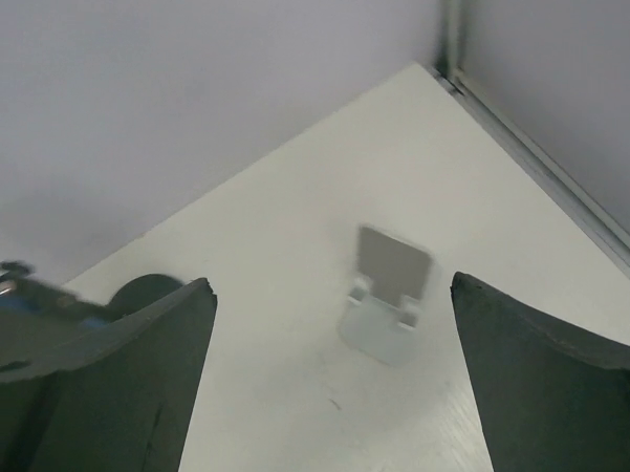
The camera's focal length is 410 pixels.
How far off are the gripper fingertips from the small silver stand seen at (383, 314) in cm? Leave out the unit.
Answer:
26.2
